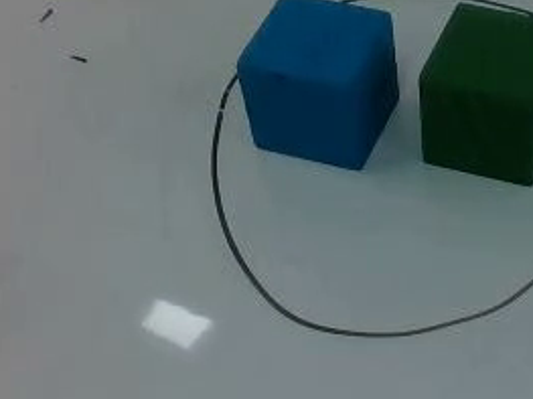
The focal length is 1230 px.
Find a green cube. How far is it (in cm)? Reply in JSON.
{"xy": [493, 86], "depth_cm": 47.4}
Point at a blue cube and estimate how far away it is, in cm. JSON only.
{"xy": [317, 67], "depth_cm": 48.7}
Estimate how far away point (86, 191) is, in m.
0.521
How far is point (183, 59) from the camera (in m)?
0.576
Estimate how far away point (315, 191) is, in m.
0.516
